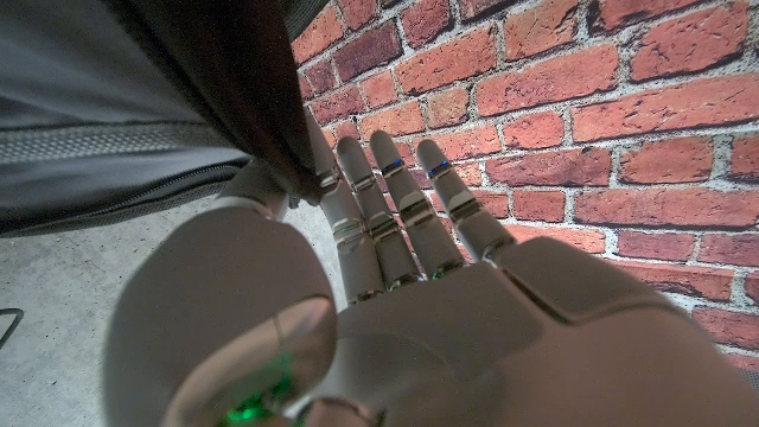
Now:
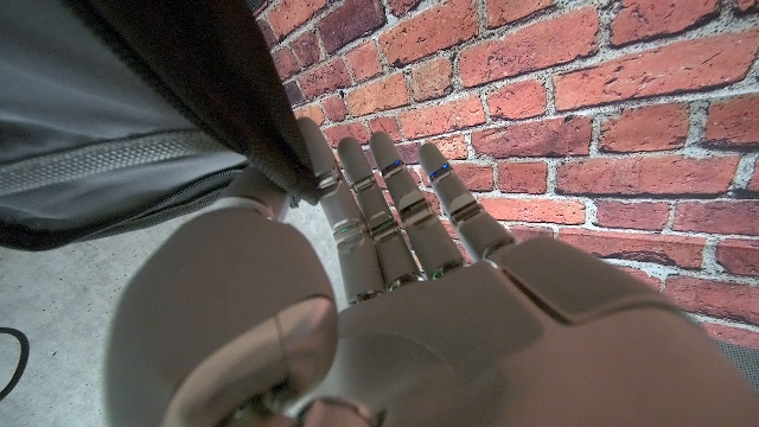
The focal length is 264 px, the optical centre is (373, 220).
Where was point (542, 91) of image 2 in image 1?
[560, 123]
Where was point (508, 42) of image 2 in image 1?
[526, 74]
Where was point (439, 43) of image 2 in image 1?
[456, 74]
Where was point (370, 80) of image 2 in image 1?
[384, 107]
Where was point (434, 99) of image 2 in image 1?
[449, 126]
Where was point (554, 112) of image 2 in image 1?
[571, 142]
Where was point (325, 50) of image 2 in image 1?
[340, 78]
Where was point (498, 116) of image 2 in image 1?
[514, 146]
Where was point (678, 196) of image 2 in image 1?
[704, 228]
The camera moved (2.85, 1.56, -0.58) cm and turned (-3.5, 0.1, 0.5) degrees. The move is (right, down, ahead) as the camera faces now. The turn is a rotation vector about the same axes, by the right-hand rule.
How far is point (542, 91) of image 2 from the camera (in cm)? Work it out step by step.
Same point in image 1: (560, 123)
Lens distortion: small, but non-square pixels can throw off triangulation
Depth ≈ 41.3 cm
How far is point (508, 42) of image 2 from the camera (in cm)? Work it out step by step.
Same point in image 1: (526, 74)
Lens distortion: small, but non-square pixels can throw off triangulation
Depth ≈ 39.4 cm
